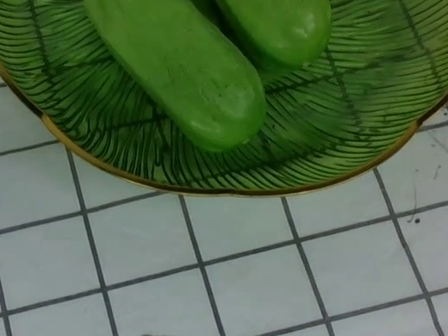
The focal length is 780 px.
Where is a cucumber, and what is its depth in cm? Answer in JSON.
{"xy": [198, 77], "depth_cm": 34.6}
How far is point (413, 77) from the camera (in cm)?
38.2
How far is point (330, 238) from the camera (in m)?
0.369
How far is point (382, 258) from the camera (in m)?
0.366
